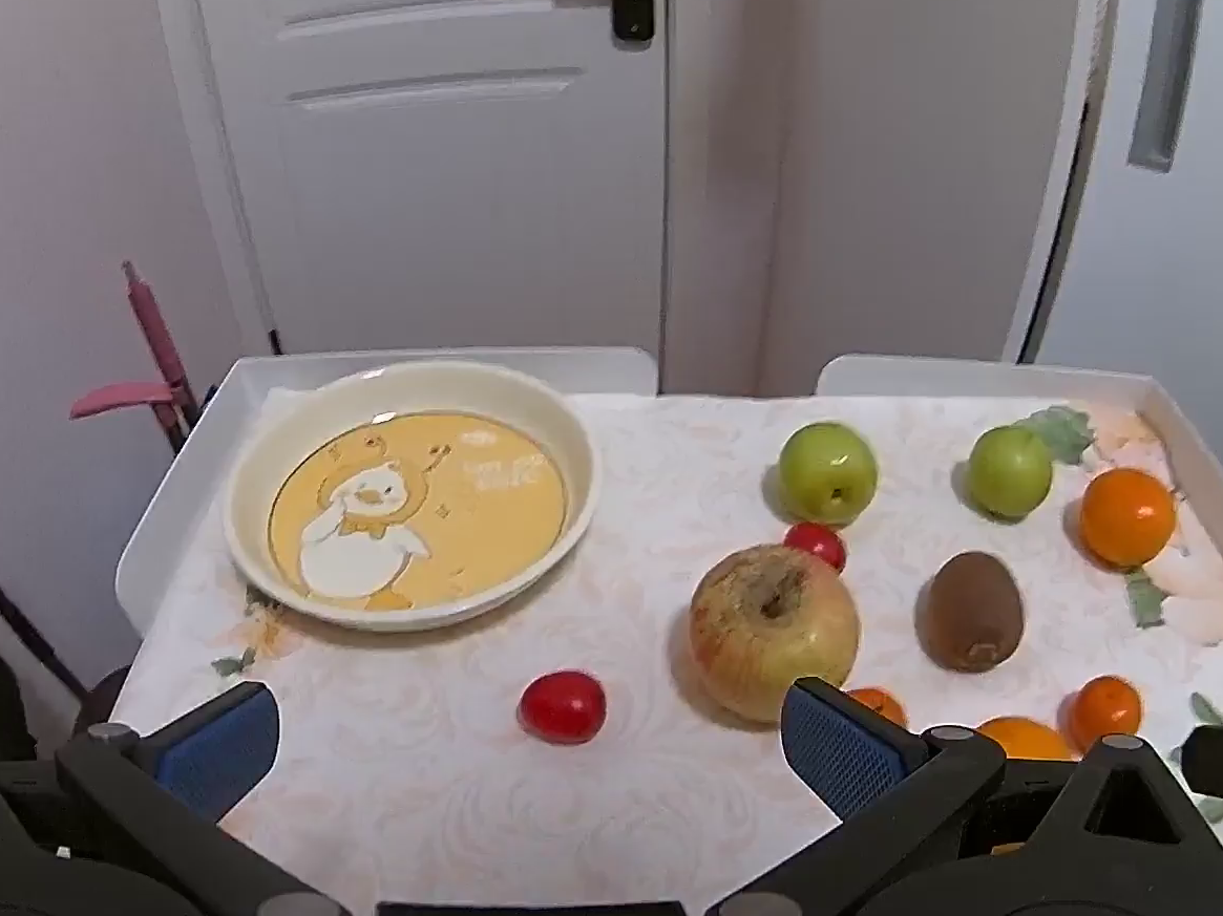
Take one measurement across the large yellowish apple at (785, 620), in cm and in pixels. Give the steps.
True span ≈ 7.2 cm
Edges: (692, 675), (845, 585)
Span in the image = √((845 - 692)² + (675 - 585)²) = 178 px
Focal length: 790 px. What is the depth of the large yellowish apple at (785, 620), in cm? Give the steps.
Depth = focal length · true span / span in the image = 790 · 7.2 / 178 = 32.0 cm
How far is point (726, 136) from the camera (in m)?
1.15
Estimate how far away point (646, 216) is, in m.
1.26
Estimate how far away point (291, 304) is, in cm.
141.7
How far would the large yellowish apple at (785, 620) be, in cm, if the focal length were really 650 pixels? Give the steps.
Depth = focal length · true span / span in the image = 650 · 7.2 / 178 = 26.3 cm
